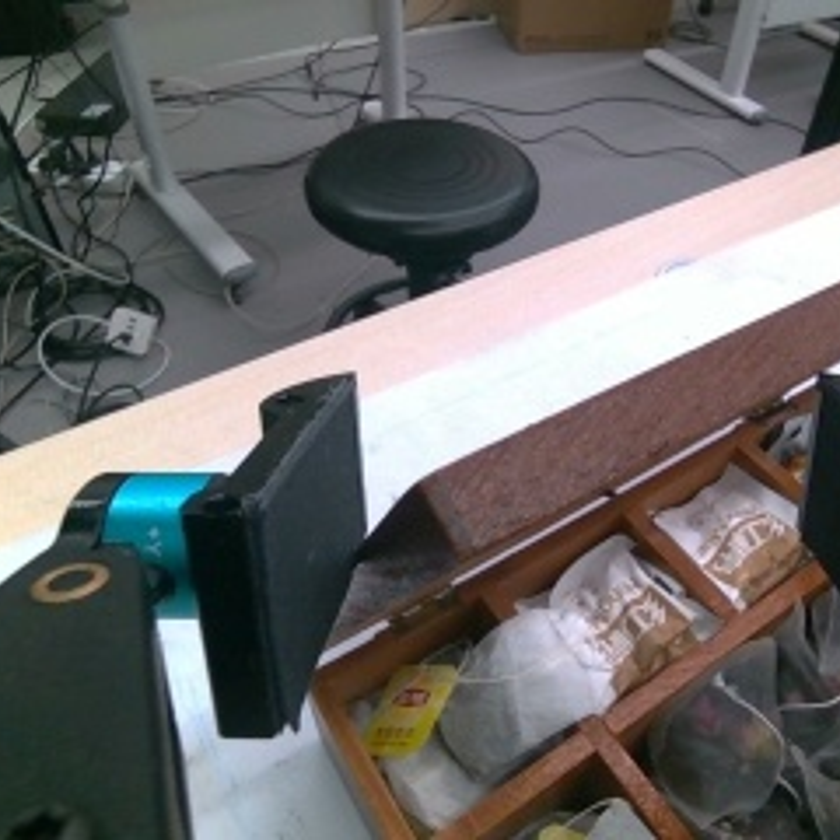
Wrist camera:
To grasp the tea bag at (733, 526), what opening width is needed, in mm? It measures about 46 millimetres.
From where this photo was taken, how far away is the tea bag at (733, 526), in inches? Depth: 11.4 inches.
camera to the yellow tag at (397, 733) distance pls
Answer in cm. Depth: 23.2 centimetres.
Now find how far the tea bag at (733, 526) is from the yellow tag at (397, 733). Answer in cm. They're about 14.3 centimetres apart.
